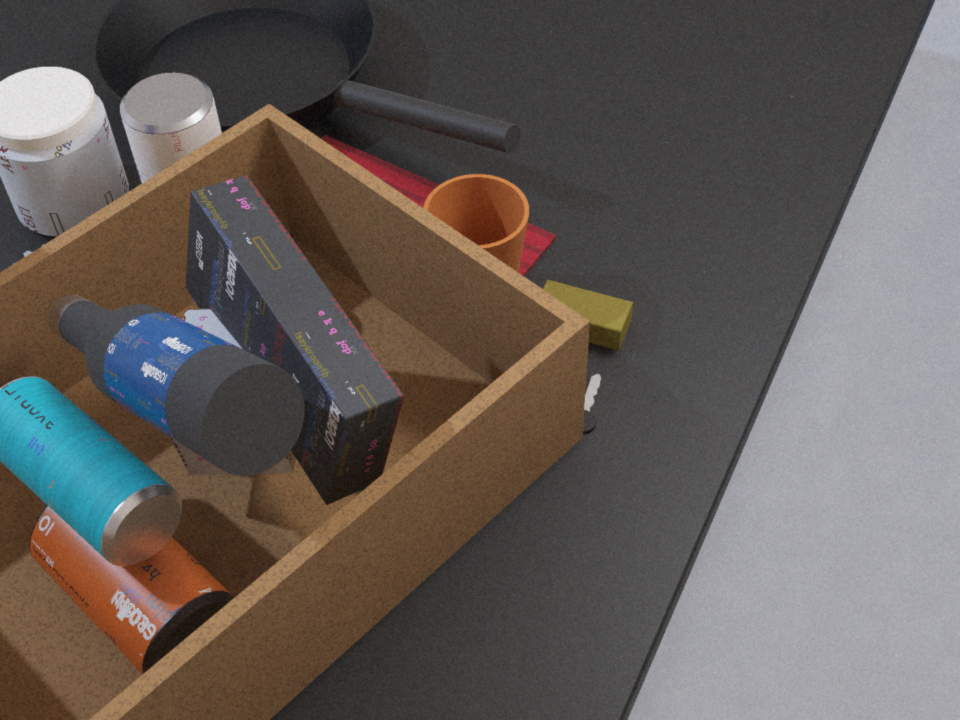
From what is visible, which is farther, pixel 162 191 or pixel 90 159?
pixel 90 159

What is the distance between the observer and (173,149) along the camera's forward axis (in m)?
0.914

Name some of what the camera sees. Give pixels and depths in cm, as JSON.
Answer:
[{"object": "bottle", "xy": [186, 382], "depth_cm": 66.2}, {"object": "jar", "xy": [56, 149], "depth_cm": 94.5}]

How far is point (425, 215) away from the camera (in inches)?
33.11

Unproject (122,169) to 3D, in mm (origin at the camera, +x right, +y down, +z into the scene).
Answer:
(-281, -150, 1018)

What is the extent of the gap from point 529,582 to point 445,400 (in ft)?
0.492

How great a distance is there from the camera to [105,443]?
0.734 m

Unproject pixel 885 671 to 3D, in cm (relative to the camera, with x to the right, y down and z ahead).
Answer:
(44.8, 34.4, 142.8)

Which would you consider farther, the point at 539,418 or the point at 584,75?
the point at 584,75

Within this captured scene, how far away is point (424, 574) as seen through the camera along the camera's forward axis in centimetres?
80.2

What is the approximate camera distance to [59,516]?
73.5cm

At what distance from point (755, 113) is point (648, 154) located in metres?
0.105

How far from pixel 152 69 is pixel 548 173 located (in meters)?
0.369

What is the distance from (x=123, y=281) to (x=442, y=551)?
294 mm

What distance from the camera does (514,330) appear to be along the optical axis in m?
0.832

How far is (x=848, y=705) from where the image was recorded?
4.607 ft

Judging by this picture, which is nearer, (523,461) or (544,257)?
(523,461)

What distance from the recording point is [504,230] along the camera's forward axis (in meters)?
0.932
